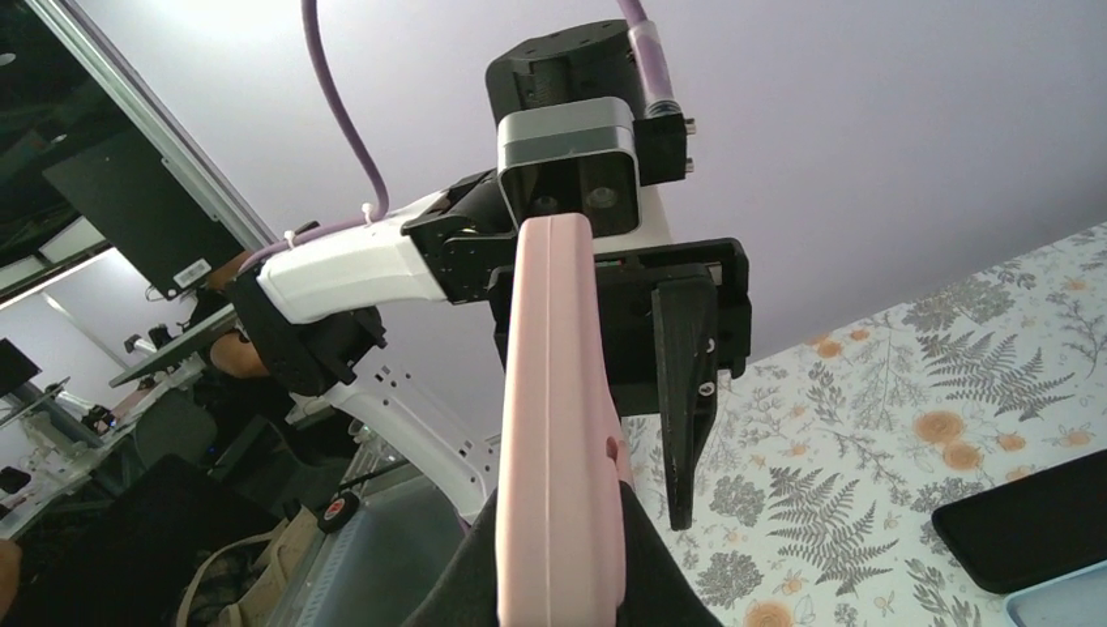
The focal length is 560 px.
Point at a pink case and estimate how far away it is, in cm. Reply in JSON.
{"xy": [559, 512], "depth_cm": 6.4}
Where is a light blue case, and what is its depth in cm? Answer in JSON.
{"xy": [1063, 601], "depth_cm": 38.1}
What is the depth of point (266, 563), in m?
1.289
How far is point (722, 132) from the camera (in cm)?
66.8
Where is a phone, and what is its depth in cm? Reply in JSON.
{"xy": [1024, 532], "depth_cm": 42.1}
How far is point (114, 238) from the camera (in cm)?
81.7
